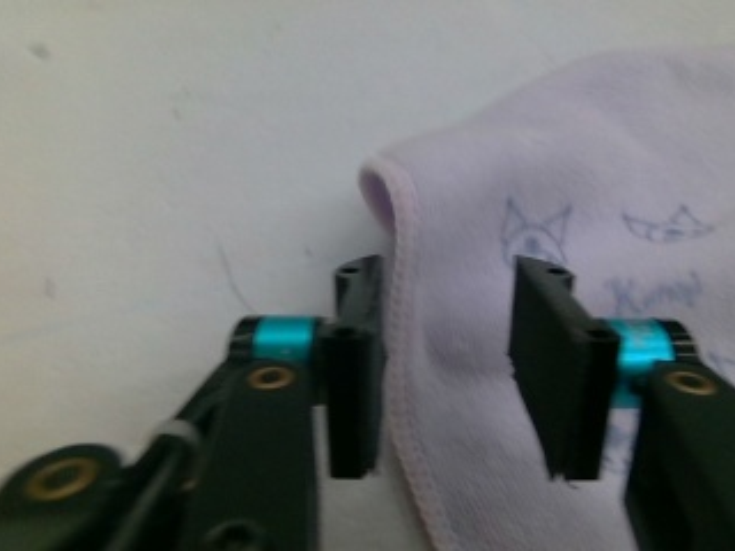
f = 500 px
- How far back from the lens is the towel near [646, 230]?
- about 15.1cm
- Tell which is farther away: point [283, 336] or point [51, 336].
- point [51, 336]
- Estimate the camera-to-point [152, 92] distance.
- about 17.5cm
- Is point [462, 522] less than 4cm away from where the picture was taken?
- nope
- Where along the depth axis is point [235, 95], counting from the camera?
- about 17.8cm
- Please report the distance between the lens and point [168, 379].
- about 12.1cm
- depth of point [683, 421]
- about 6.0cm
